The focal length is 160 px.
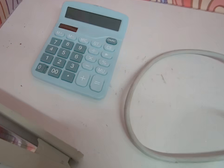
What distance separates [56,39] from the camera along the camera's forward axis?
245 millimetres

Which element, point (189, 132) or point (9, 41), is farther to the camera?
point (9, 41)

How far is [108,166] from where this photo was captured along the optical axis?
18.1 centimetres

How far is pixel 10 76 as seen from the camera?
0.703 feet

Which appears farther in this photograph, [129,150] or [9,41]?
[9,41]

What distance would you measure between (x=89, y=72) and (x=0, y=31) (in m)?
0.195

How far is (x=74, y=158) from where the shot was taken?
0.490ft

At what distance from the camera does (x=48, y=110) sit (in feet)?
0.654

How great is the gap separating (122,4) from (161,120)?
0.262 metres

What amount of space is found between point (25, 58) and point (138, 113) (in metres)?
0.195

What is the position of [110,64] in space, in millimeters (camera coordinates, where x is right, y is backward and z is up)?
(-4, -240, 28)

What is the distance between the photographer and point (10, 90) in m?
0.202

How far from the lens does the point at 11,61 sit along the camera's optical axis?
0.752 feet

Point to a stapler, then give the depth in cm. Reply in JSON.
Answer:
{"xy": [17, 136], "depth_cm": 15.0}

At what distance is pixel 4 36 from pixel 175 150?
0.318m

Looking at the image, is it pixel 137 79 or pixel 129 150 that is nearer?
pixel 129 150

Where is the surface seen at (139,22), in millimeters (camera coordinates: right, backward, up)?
(52, -348, 118)

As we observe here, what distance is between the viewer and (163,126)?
22.6cm
